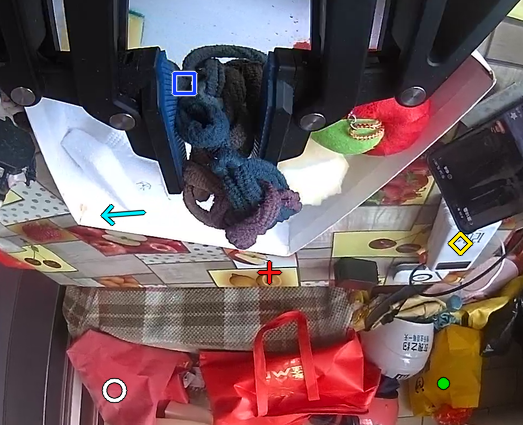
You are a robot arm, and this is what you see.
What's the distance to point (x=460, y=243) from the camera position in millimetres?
335
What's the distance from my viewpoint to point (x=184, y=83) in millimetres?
97
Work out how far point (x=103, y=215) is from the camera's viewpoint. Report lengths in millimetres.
333
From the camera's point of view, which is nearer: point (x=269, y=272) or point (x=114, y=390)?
point (x=269, y=272)
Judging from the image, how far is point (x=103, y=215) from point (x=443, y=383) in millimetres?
849
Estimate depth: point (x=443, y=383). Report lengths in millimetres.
680
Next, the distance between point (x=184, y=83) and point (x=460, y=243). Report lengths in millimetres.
354
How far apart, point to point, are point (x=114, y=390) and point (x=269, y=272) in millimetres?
499
